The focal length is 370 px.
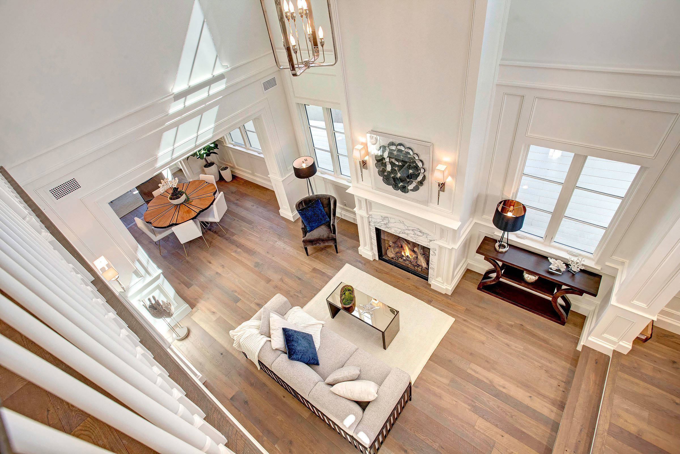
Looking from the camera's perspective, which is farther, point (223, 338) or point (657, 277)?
point (223, 338)

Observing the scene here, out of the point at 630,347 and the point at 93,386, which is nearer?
the point at 93,386

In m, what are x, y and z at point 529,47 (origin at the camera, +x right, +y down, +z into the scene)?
(1.74, -1.64, 3.37)

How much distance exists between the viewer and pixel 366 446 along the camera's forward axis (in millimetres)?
3420

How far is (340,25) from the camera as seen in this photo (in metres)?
3.86

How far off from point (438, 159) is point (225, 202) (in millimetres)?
4520

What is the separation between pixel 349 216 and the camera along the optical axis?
22.1 ft

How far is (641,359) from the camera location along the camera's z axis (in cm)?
402

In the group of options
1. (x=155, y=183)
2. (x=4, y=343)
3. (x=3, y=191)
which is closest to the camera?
(x=4, y=343)

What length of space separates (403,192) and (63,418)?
428 cm

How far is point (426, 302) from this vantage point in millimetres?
5199

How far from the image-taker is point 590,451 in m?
3.42

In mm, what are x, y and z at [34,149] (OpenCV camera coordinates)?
(-2964, -752, 3564)

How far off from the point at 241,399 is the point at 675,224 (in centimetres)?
469

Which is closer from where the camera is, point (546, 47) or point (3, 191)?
point (3, 191)

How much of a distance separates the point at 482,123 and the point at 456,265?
6.65 feet

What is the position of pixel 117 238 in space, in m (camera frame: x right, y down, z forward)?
(-2.71, 0.14, 4.48)

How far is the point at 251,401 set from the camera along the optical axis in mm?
4430

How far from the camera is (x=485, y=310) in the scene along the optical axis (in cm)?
496

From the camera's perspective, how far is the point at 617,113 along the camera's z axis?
323 centimetres

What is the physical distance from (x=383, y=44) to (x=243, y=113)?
257cm

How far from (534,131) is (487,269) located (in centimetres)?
219

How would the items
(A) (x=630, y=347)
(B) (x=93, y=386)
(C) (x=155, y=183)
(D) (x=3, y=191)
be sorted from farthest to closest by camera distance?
(C) (x=155, y=183)
(A) (x=630, y=347)
(D) (x=3, y=191)
(B) (x=93, y=386)
